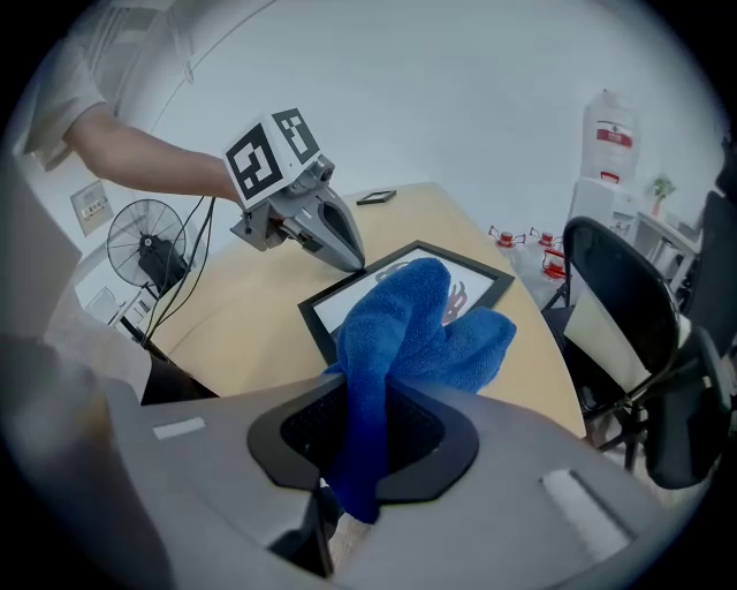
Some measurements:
Prompt: depth of the surface at (498, 258)
A) 11 cm
B) 21 cm
Response: B) 21 cm

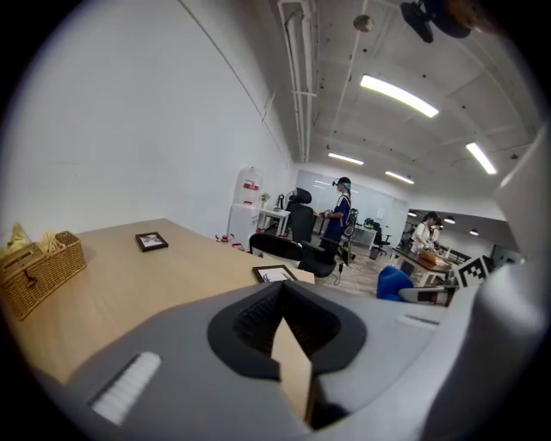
Prompt: depth of the surface at (365, 129)
A) 2841 cm
B) 659 cm
C) 318 cm
D) 1369 cm
Response: C) 318 cm

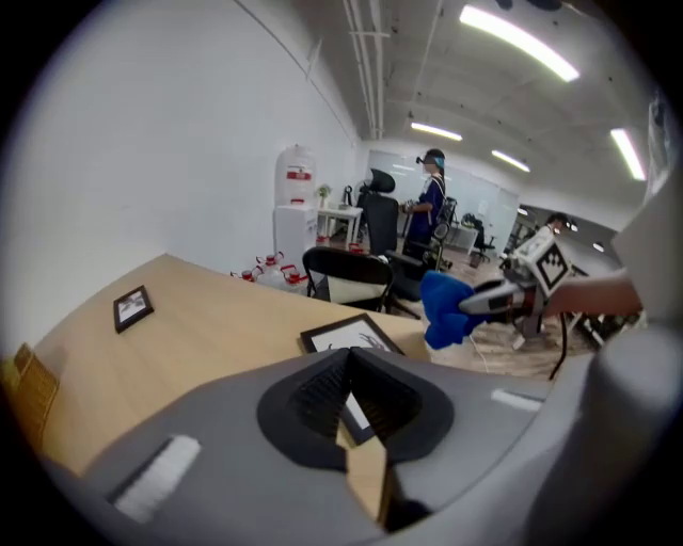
Prompt: depth of the surface at (458, 180)
A) 1667 cm
B) 367 cm
C) 783 cm
Response: B) 367 cm

